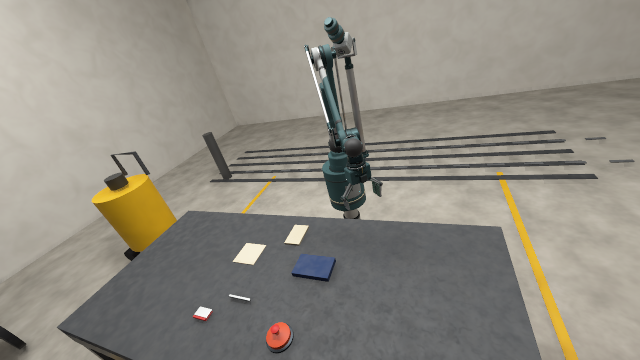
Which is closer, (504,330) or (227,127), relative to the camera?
(504,330)

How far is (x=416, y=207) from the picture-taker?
9.346 ft

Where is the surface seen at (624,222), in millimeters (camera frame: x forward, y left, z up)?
(2121, -2492, -348)

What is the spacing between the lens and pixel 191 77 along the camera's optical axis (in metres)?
6.221

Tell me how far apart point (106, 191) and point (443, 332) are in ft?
11.160

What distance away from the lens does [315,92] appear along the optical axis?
6297mm

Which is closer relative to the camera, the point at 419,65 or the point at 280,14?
the point at 419,65

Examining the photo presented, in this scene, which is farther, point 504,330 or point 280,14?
point 280,14

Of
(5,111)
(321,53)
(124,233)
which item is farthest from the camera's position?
(5,111)

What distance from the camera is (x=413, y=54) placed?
16.993ft

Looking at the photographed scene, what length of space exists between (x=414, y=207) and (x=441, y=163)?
1001 mm

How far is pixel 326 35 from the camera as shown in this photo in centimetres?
551.7

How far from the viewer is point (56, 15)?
13.093 ft

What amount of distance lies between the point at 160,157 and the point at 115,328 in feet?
16.233

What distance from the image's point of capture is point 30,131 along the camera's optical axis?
12.203ft

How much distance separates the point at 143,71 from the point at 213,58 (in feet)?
6.448

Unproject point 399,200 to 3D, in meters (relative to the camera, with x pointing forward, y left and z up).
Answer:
(3.018, -0.926, -0.239)

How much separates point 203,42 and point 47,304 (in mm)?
6093

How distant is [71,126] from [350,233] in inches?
198.97

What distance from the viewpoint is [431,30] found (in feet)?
15.977

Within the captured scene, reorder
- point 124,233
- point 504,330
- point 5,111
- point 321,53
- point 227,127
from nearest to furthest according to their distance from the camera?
1. point 504,330
2. point 321,53
3. point 124,233
4. point 5,111
5. point 227,127

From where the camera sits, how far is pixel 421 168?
3.458 m

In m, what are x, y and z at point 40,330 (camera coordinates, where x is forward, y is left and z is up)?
(2.579, 2.782, -1.498)
